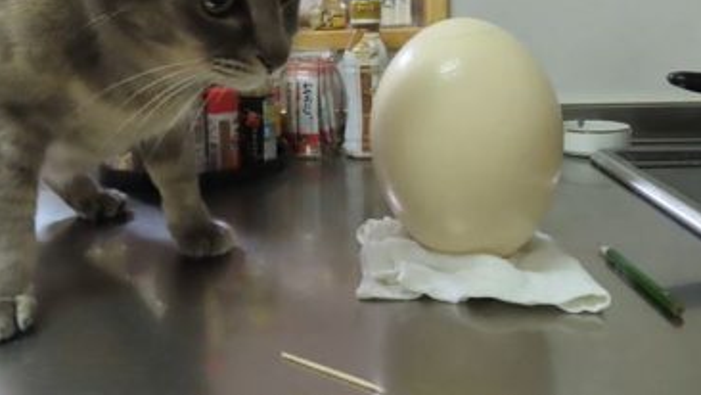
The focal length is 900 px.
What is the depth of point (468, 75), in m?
0.542
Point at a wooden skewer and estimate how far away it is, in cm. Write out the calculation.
Location: (332, 372)
Edge pixels: (282, 353), (384, 392)
Apparent size = sqrt((384 - 282)**2 + (392 - 353)**2) = 109 px
Physical size ~ 5.5 cm
Depth = focal length * physical size / apparent size = 900 * 5.5 / 109 = 45.4 cm
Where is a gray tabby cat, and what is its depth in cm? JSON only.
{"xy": [96, 29], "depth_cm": 53.7}
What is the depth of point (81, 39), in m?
0.538
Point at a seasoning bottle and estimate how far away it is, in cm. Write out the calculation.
Location: (362, 75)
Edge pixels: (355, 156), (368, 0)
Apparent size = sqrt((368 - 355)**2 + (156 - 0)**2) = 157 px
Physical size ~ 15.3 cm
Depth = focal length * physical size / apparent size = 900 * 15.3 / 157 = 87.7 cm
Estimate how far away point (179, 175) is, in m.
0.655
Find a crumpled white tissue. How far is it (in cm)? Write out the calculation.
Location: (472, 273)
Edge pixels: (361, 259), (608, 292)
Apparent size = sqrt((608 - 361)**2 + (292 - 259)**2) = 249 px
Physical size ~ 14.8 cm
Depth = focal length * physical size / apparent size = 900 * 14.8 / 249 = 53.5 cm
